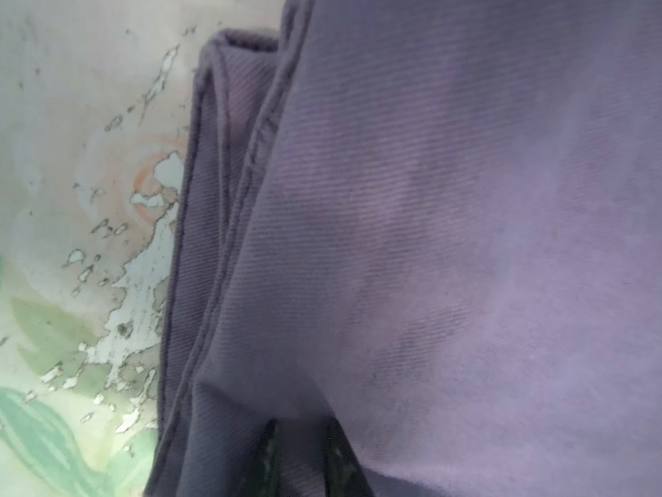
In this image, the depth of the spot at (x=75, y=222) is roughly 8.7 cm.
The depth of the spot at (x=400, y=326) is 8.7 cm.
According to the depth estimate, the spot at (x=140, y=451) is 9.7 cm from the camera.
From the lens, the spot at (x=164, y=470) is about 9.0 cm away.
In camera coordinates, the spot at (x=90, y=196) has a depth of 8.8 cm.
